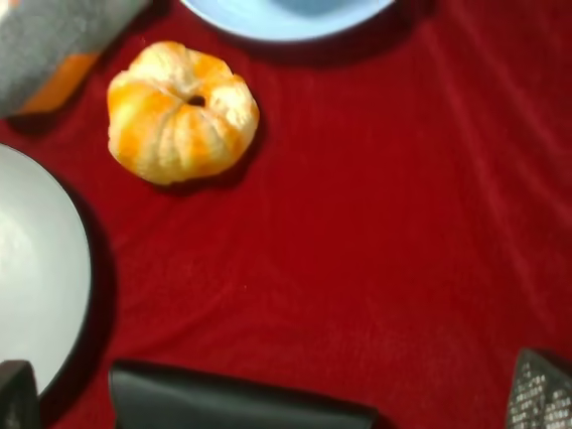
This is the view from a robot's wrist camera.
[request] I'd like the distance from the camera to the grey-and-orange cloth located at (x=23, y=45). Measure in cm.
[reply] Depth: 44.5 cm.
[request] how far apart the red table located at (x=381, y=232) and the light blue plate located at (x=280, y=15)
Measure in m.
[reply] It comes to 0.181 m.
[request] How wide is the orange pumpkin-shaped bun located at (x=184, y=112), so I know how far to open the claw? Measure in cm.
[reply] 10.5 cm wide.
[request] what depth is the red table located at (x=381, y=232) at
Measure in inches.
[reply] The camera is 17.1 in from the red table located at (x=381, y=232).
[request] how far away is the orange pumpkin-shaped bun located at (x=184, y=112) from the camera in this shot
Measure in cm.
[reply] Its depth is about 42.6 cm.
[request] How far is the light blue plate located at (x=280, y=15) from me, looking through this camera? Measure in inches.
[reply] Around 18.4 in.
